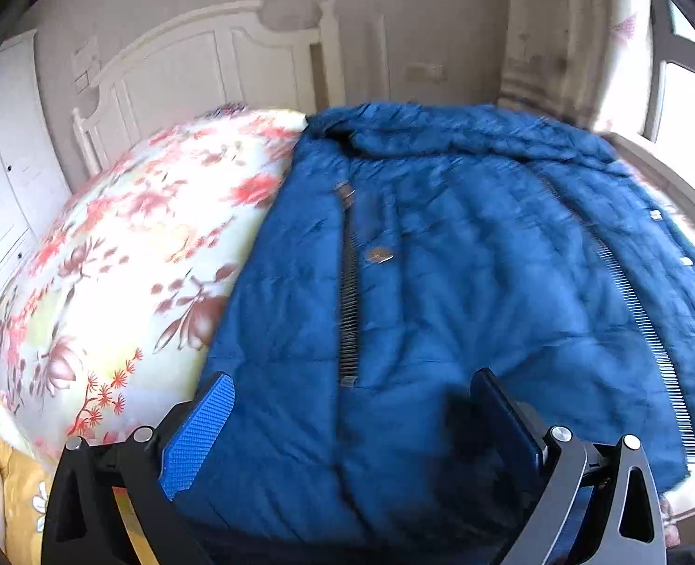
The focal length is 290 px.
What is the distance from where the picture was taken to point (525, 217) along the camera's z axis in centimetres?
18.7

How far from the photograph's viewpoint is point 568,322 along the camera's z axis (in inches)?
4.59

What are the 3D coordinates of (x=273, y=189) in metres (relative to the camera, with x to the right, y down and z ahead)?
(-0.082, -0.104, 0.303)

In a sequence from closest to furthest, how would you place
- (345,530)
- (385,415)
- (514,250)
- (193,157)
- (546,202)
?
(345,530)
(385,415)
(514,250)
(546,202)
(193,157)

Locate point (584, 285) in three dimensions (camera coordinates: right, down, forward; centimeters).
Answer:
(14.7, 0.0, 13.5)

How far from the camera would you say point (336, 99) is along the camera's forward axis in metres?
1.055

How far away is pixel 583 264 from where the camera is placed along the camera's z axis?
14.8 centimetres

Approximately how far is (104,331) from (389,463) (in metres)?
0.214

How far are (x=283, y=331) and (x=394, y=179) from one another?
7.13 inches

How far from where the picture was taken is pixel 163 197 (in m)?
0.260

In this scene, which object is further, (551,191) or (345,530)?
(551,191)

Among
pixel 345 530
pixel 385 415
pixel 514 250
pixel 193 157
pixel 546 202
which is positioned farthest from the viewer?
pixel 193 157

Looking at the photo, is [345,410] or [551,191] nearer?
[345,410]

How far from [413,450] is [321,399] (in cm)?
4.4

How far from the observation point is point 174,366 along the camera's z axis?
6.03 inches

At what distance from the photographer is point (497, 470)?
82 millimetres

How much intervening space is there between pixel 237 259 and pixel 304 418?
0.151m

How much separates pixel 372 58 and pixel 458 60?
1.232ft

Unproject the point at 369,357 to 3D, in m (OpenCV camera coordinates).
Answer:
(0.010, 0.034, 0.129)

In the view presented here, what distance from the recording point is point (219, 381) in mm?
98

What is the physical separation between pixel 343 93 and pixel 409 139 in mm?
978

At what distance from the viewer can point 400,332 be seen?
0.447ft

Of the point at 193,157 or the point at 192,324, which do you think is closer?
the point at 192,324
